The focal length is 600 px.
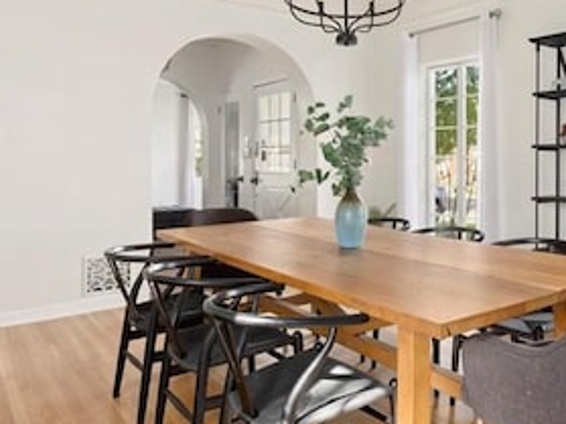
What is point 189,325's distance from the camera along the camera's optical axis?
301 centimetres

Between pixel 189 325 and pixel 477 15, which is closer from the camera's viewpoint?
pixel 189 325

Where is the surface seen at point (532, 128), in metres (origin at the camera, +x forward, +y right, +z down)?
(4.47, 2.01, -0.67)

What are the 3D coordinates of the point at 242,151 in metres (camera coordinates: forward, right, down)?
(8.35, -0.49, -0.84)

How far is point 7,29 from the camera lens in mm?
4905

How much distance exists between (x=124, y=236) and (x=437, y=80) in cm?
317

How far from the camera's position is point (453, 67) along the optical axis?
546 centimetres

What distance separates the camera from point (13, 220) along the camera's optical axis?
16.5 feet

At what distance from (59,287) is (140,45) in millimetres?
2043

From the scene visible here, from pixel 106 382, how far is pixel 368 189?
3.70 meters

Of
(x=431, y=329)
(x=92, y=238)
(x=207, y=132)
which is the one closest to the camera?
(x=431, y=329)

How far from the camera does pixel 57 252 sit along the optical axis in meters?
5.19

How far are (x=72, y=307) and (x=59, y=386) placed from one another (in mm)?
1657

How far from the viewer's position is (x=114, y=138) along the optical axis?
210 inches

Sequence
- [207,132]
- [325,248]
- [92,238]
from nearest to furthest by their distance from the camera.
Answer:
1. [325,248]
2. [92,238]
3. [207,132]

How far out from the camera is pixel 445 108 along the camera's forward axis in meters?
5.59

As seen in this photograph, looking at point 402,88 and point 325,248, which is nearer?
point 325,248

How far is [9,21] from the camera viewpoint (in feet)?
16.1

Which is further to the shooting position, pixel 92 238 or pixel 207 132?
pixel 207 132

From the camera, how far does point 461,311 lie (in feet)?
5.50

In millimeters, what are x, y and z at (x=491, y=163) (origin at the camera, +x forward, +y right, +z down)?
(4786, 1765, -406)

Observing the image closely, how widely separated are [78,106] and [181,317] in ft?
9.21

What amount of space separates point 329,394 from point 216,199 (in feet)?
24.3
